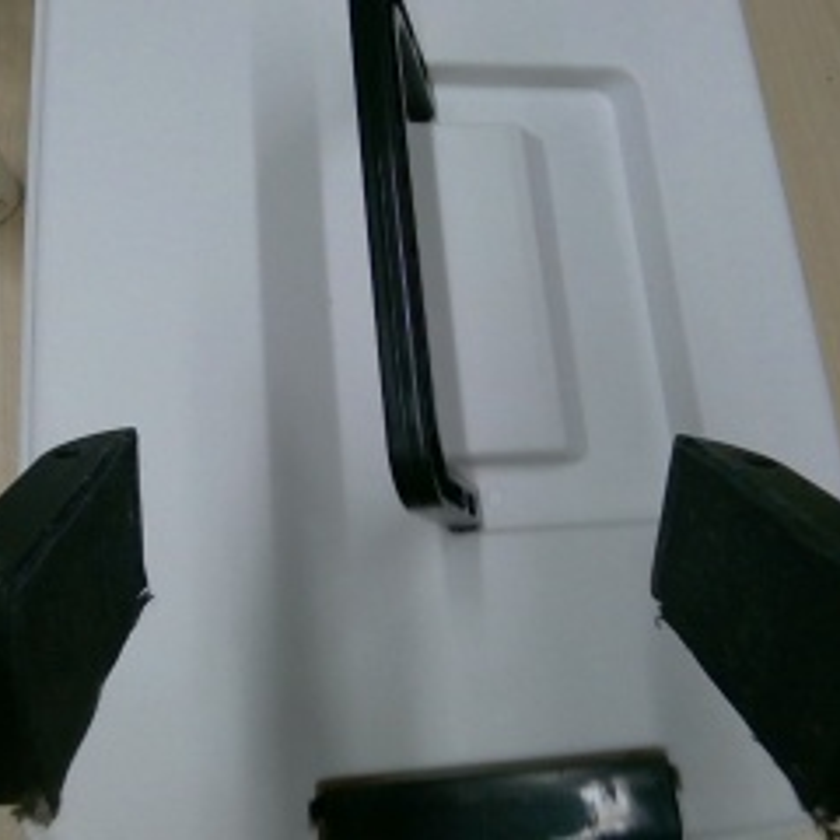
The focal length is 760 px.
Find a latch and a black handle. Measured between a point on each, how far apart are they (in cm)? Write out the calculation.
Latch: pixel (491, 799), depth: about 14.2 cm
Black handle: pixel (400, 264), depth: about 12.7 cm
Difference in the image plane: about 9.9 cm
Depth difference = 14.2 - 12.7 = 1.5 cm
Total distance = sqrt(difference in the image plane^2 + depth difference^2) = sqrt(9.9^2 + 1.5^2) = 10.0 cm
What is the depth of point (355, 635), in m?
0.146
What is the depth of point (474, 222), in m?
0.173
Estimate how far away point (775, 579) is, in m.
0.078
